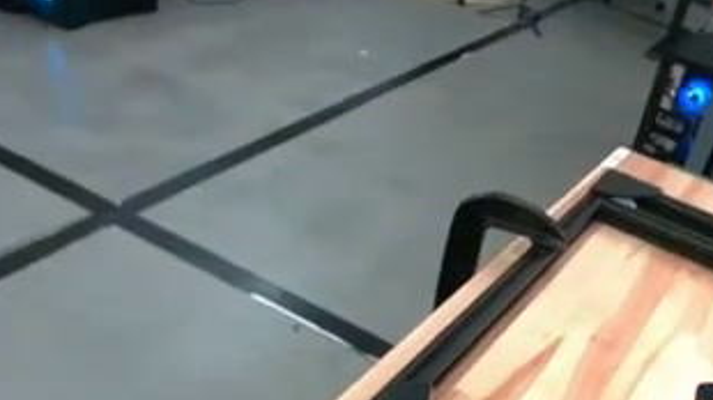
Prompt: Could you estimate how far pixel <447, 217> is from the camera? Measure in m.
Response: 2.29 meters

Prompt: Which object lies further away from the lens, pixel <217, 26> or pixel <44, 341>?
Response: Pixel <217, 26>

Prompt: Find the real distance, not the image one, between pixel <217, 26> and pixel <362, 35>. Measure in m.
Response: 0.62 meters

Prompt: Not the pixel distance, the real one: how far is pixel <127, 263> from pixel <447, 217>? Measure in m.
Response: 0.90 meters

